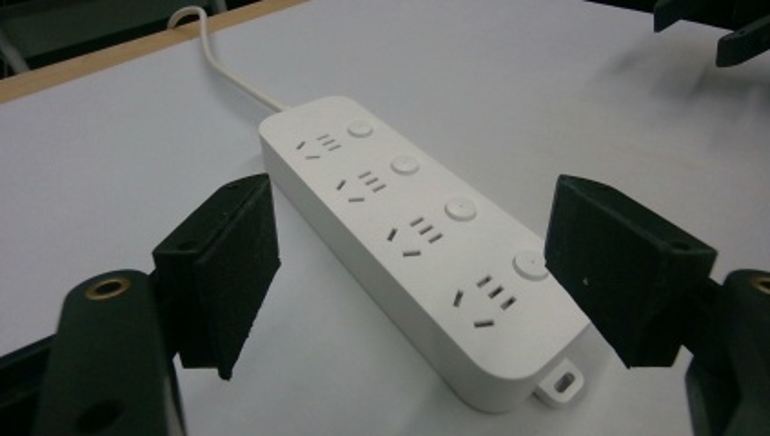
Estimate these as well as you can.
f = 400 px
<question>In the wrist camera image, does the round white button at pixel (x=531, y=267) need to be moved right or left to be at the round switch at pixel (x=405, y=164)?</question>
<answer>Left.</answer>
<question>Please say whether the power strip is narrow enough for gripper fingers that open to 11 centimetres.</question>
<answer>Yes.</answer>
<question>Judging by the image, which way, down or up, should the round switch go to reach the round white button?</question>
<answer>Down.</answer>
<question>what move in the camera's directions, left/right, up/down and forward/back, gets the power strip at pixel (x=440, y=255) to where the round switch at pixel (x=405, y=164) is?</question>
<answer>1.3 centimetres to the left, 4.5 centimetres up and 4.1 centimetres forward.</answer>
